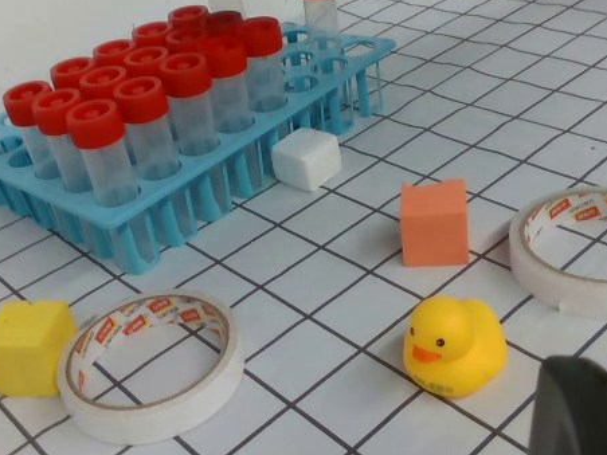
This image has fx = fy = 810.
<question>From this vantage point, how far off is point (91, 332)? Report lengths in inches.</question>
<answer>17.3</answer>
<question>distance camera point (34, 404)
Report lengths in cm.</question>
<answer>42.1</answer>
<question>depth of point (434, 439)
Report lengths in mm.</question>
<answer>374</answer>
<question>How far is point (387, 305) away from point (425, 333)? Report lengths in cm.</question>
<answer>7.9</answer>
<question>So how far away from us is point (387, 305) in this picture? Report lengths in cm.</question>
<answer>45.8</answer>
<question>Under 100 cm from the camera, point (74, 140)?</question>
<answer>Yes.</answer>
